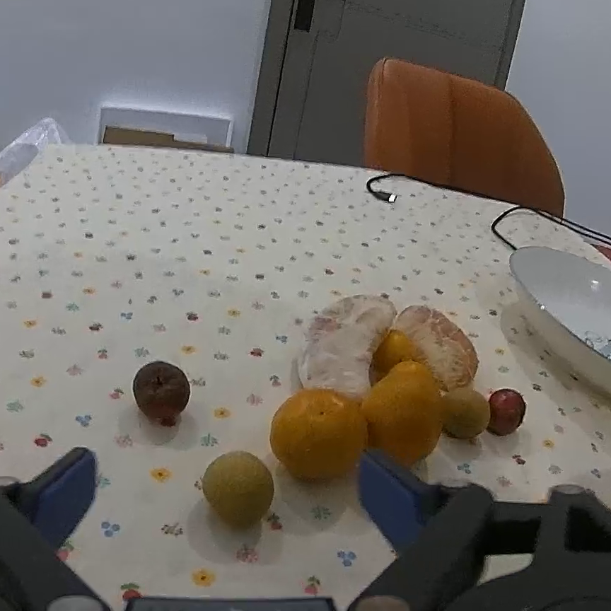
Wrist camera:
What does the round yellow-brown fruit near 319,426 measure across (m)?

About 0.038m.

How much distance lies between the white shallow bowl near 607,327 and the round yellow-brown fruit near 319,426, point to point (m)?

About 0.337m.

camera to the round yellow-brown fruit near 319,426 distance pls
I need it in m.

About 0.198m.

